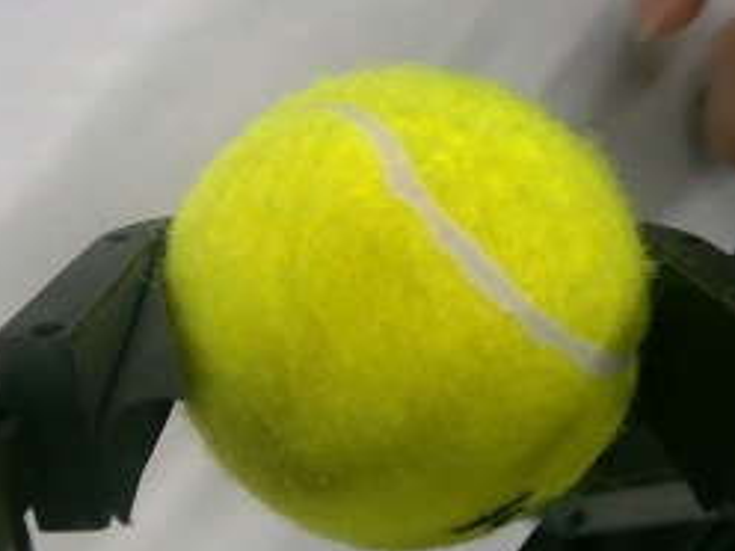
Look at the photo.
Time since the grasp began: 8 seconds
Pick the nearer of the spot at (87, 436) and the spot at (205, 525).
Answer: the spot at (87, 436)
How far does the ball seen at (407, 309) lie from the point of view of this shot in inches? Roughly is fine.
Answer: 3 inches
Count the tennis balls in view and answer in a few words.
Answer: One tennis ball
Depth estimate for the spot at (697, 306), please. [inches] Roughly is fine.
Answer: 3 inches
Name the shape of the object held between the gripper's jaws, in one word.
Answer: Sphere
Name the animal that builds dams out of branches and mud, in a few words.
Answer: The beaver
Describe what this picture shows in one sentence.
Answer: A fuzzy yellow tennis ball with a pale curved seam is held between two black gripper jaws above a whitish surface.
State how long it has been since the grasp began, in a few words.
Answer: 8 seconds
